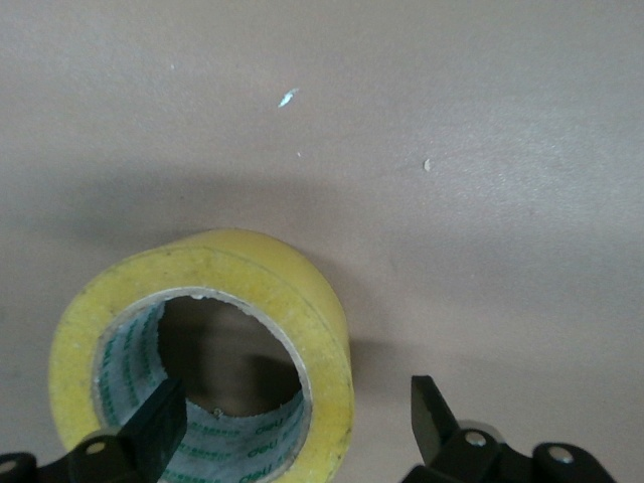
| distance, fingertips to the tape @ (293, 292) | 5.8 centimetres |
